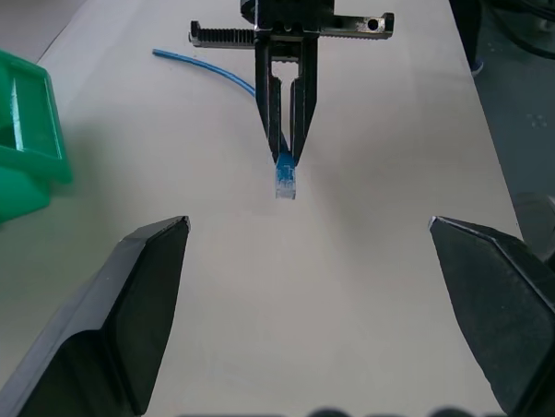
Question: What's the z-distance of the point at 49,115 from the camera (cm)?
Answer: Roughly 25.5 centimetres.

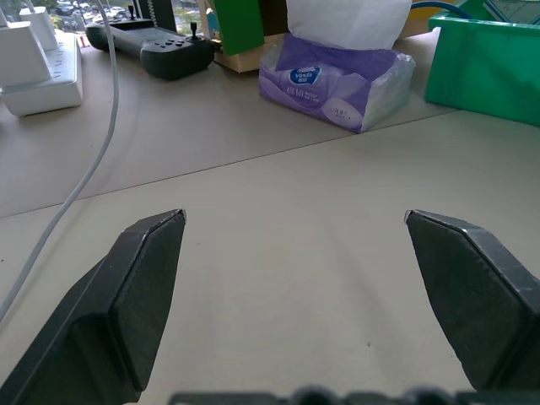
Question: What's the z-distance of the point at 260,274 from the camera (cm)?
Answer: Roughly 18.0 centimetres.

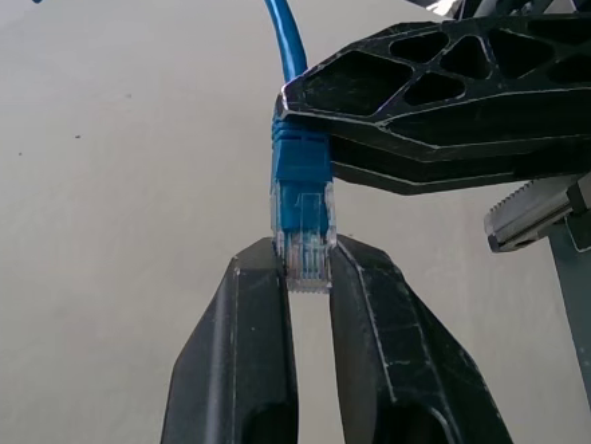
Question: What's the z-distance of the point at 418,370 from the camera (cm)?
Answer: Roughly 6.4 centimetres.

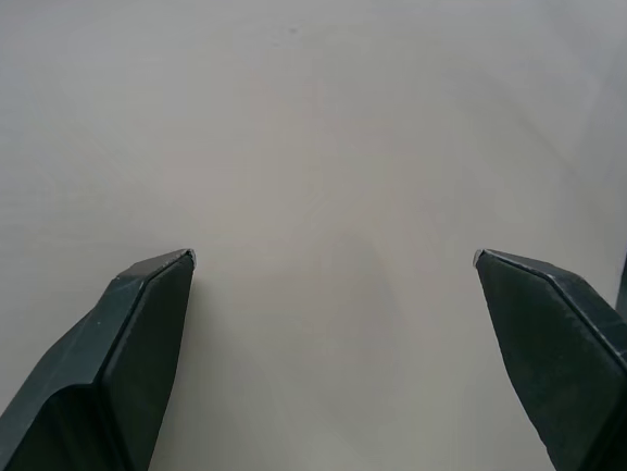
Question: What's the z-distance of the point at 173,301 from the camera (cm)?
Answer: Roughly 8.5 centimetres.

